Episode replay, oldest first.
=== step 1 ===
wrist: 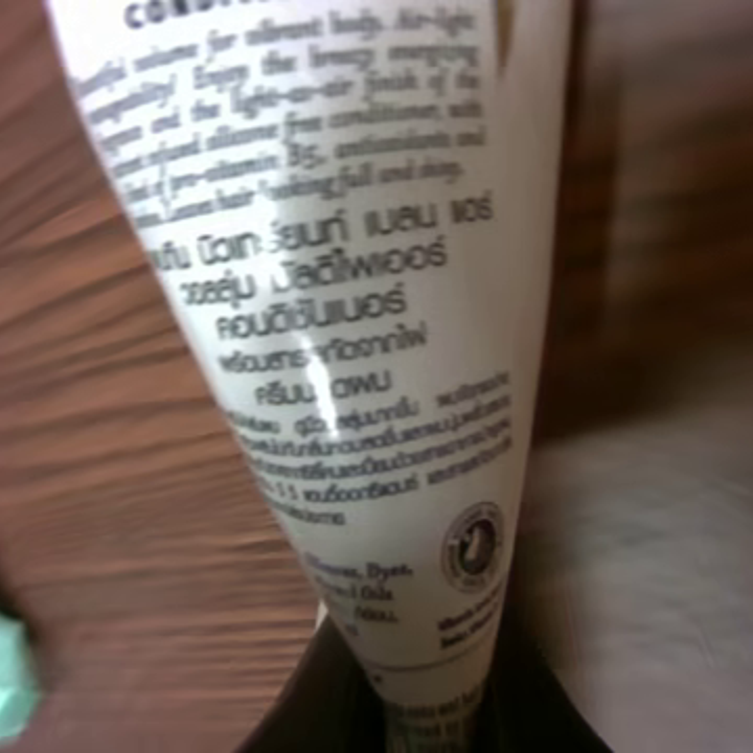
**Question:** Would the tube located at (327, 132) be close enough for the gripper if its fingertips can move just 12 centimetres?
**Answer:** Yes.

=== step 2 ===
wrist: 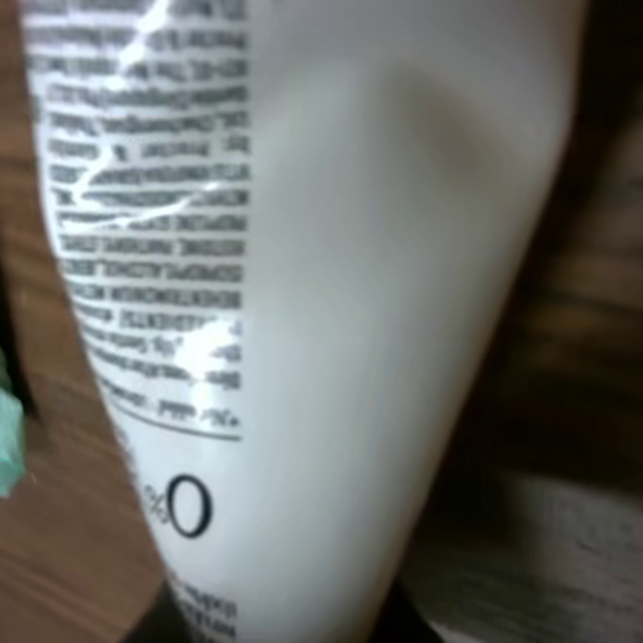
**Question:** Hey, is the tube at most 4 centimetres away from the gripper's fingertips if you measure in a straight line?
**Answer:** No.

